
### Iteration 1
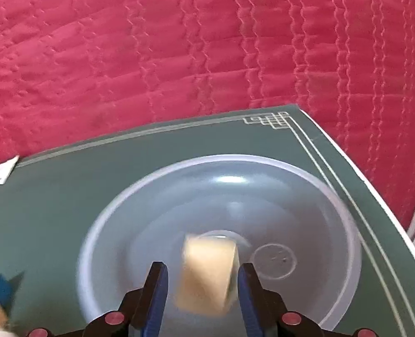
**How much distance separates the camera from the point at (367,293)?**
0.156 m.


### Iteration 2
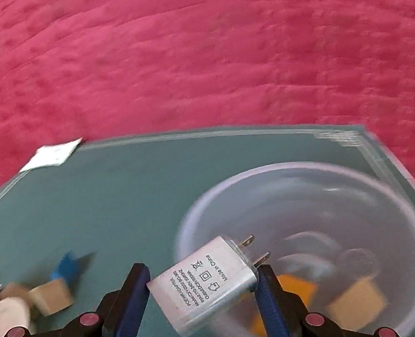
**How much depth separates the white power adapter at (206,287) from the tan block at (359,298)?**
0.039 m.

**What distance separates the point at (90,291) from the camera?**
0.201 m.

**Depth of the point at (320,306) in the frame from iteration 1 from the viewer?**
0.135 m.

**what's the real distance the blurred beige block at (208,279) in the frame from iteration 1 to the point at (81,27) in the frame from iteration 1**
0.506 m.

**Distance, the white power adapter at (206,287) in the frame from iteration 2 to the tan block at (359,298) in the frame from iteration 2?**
0.121 m.

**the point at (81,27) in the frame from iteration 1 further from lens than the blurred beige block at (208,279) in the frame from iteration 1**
Yep.

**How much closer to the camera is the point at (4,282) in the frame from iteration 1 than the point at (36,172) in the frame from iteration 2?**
0.299 m.

